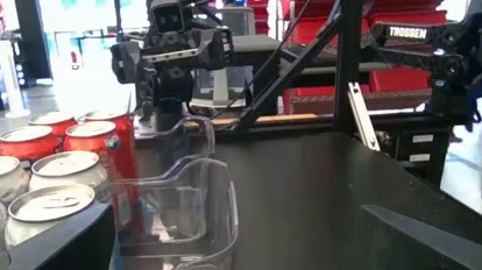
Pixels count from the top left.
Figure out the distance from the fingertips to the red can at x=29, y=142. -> Approximately 35.3 cm.
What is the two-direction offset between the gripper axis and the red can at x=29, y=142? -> 20.3 cm to the left, then 7.1 cm down.
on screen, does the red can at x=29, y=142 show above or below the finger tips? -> Above.
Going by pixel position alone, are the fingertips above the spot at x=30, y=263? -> Yes.
